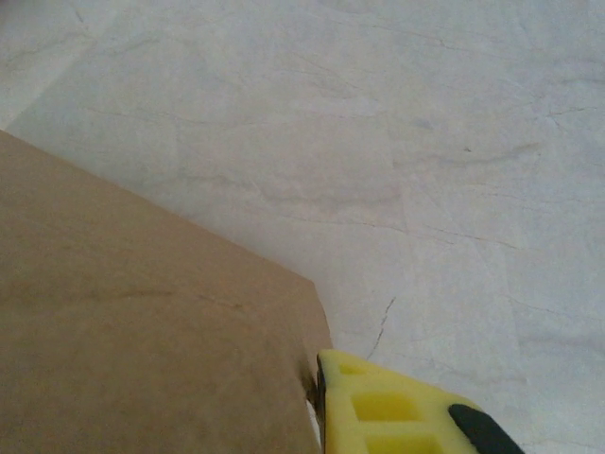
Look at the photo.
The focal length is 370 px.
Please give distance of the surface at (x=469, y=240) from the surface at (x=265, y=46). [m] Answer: They're about 0.198 m apart.
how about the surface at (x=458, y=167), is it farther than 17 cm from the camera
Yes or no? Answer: yes
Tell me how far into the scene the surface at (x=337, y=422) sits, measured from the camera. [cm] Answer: 6.1 cm or so.
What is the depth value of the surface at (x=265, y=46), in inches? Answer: It's about 10.6 in away.
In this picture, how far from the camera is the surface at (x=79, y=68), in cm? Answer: Somewhere near 28.3 cm.
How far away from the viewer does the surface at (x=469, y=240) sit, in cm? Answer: Somewhere near 24.1 cm.
